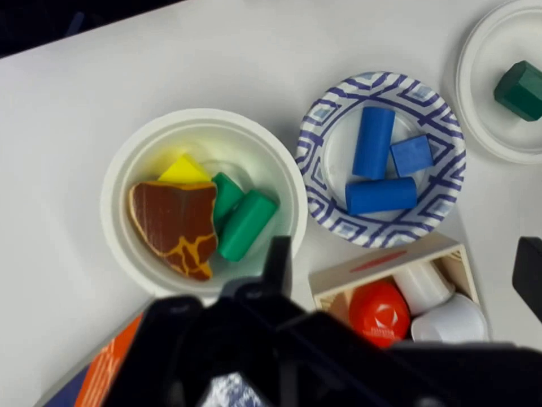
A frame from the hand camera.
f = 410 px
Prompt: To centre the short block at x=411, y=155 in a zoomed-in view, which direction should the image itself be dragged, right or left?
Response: Left.

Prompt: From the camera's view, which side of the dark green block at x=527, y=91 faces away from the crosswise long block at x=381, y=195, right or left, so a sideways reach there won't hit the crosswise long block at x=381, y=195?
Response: Right.

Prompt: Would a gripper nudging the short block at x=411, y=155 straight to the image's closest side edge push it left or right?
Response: Right.

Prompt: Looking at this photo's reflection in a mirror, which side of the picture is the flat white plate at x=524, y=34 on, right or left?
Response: Left.

